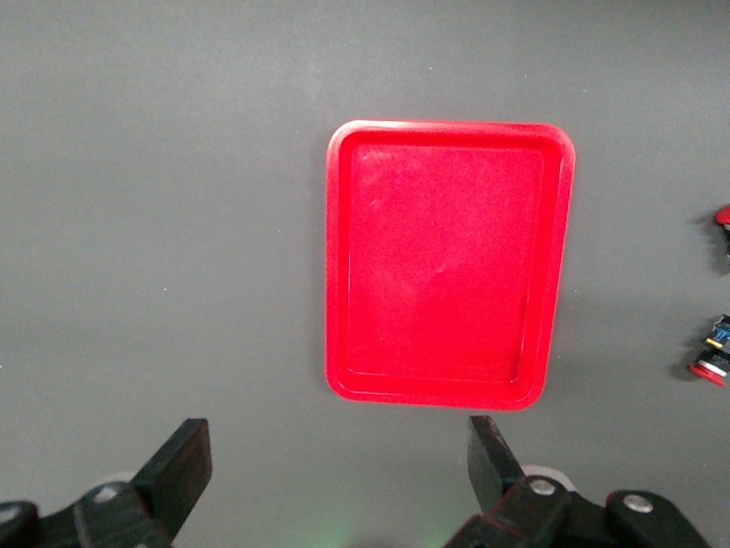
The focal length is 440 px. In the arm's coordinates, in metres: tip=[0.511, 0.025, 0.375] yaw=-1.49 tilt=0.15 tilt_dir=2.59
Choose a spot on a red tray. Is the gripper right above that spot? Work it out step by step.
Red tray: pixel (447, 211)
Going straight down, the gripper lands at: (386, 266)
Error right in the image ~ 0.071 m
Error up in the image ~ 0.063 m
Image right, in the arm's axes = (cos(yaw), sin(yaw)) = (cos(-1.49), sin(-1.49)) = (0.081, -0.997)
Image up, in the arm's axes = (-sin(yaw), cos(yaw)) = (0.997, 0.081)
Move = error right * image right + error up * image up = 0.071 * (0.081, -0.997) + 0.063 * (0.997, 0.081) = (0.069, -0.066) m
Target = tip + move = (0.511, 0.025) + (0.069, -0.066) = (0.580, -0.041) m
Distance to move = sqrt(0.069**2 + (-0.066)**2) = 0.095 m
Lined up (within 0.02 m)? 0.095 >= 0.02, so no
